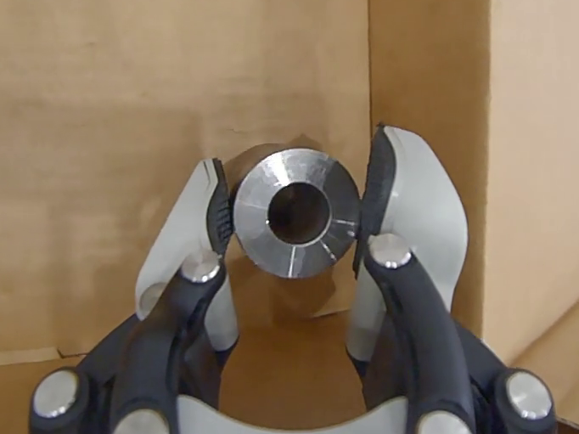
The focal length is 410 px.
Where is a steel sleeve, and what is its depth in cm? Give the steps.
Pixel: (258, 205)
Endpoints: (295, 149), (295, 279)
Apparent size = 279 - 149 = 130 px
True size ≈ 3.7 cm
Distance from the camera = focal length * true size / apparent size = 410 * 3.7 / 130 = 11.7 cm
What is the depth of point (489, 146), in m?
0.12
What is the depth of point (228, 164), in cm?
16.0
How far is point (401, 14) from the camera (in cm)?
14.7
